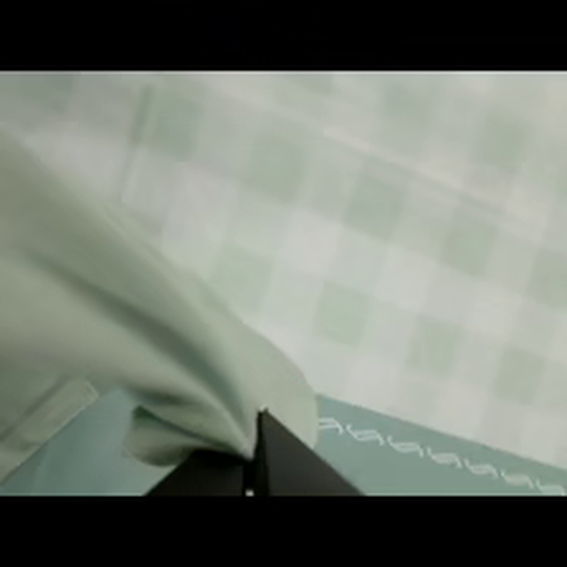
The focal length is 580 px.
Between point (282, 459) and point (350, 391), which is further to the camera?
point (350, 391)

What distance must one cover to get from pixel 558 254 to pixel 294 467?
0.405 meters

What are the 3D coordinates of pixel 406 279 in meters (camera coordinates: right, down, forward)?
(0.120, -0.027, 0.434)

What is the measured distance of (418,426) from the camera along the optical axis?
1.474 ft

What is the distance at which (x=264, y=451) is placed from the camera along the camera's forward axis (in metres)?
0.161

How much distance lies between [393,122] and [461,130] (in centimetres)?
5.6

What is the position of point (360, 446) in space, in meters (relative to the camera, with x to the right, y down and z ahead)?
(0.087, 0.099, 0.439)

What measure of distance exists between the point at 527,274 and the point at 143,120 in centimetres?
31.5

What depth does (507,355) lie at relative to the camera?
46.1 centimetres

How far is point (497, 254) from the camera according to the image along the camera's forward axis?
45.0 cm

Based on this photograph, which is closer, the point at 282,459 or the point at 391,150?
the point at 282,459

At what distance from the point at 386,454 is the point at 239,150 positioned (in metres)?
0.251

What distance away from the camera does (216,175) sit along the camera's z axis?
0.396 metres

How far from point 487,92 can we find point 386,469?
295mm

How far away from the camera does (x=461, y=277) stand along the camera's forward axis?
445 mm

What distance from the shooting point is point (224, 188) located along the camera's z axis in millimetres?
398

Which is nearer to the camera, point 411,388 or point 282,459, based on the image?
point 282,459

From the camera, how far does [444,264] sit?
0.441m

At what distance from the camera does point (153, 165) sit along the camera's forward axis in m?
0.386

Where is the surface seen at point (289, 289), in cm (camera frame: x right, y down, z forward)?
(3.1, -1.9, 41.5)

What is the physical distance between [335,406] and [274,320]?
0.081 metres
